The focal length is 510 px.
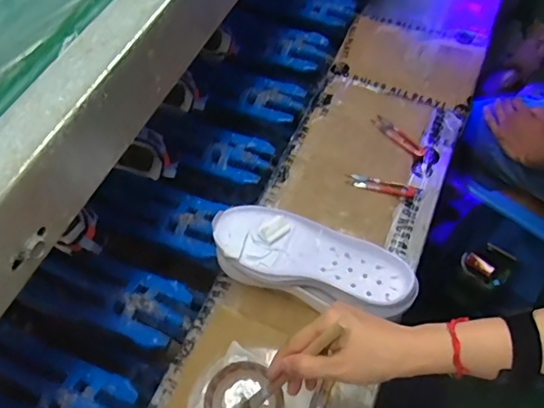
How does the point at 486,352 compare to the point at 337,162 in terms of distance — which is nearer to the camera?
the point at 486,352

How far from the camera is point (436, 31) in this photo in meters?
0.97

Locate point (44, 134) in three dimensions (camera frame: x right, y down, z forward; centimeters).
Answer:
(-14.1, -4.3, 31.6)

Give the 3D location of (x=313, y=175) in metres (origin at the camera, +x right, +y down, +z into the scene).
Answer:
(0.063, -0.042, 0.759)

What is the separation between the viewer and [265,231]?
644 millimetres

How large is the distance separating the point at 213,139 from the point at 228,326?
1.116ft

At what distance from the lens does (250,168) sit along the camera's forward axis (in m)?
0.81

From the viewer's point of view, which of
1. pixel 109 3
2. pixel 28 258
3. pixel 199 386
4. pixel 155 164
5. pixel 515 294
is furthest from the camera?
pixel 515 294

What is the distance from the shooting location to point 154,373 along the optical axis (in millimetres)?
848

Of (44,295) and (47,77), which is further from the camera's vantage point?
(44,295)

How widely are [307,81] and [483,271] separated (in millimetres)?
529

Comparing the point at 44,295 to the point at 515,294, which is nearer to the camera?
the point at 44,295

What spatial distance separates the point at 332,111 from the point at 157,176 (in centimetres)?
30.2

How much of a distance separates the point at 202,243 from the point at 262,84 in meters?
0.34

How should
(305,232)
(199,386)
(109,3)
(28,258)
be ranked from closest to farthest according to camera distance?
(28,258) < (109,3) < (199,386) < (305,232)

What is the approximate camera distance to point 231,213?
2.119 feet

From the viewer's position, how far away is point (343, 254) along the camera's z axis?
2.063 ft

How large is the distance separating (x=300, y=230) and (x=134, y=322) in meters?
0.26

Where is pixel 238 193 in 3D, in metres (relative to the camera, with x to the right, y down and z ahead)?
(-0.063, -0.020, 0.962)

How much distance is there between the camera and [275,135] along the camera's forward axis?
108.1 centimetres

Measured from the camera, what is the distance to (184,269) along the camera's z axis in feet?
2.91

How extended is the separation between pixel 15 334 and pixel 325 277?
0.42 metres

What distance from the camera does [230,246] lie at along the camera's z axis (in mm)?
616
